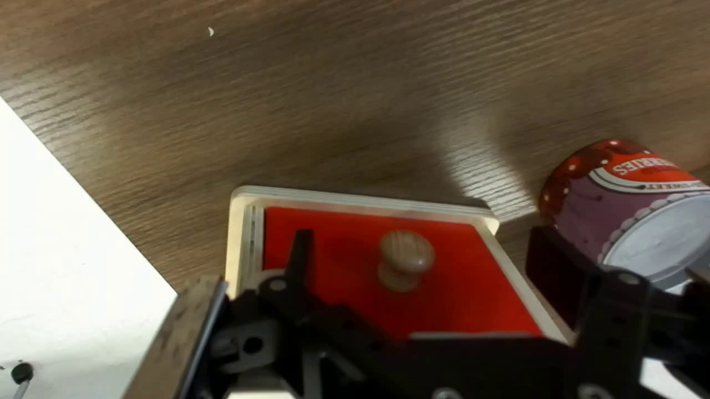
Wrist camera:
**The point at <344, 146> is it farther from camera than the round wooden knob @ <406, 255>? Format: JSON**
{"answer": true}

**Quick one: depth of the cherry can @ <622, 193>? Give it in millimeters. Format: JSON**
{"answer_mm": 177}

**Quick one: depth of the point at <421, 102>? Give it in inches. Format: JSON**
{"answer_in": 7.5}

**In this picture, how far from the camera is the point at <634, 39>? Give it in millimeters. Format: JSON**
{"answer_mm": 185}

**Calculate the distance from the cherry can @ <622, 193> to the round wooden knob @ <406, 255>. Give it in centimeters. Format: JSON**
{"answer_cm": 9.9}

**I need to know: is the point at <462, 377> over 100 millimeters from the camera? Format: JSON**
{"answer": false}

